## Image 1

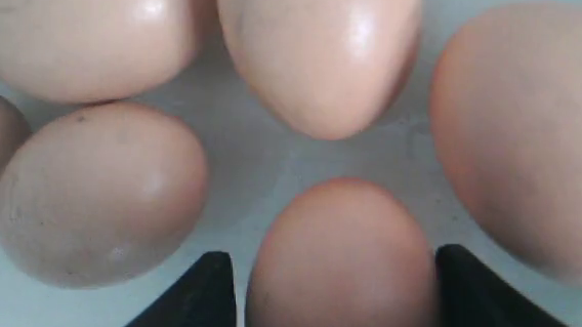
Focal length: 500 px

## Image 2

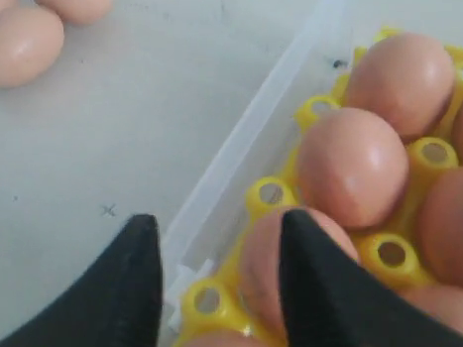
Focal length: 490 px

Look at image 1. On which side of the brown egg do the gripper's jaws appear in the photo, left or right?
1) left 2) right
2
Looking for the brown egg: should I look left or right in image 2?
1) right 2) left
1
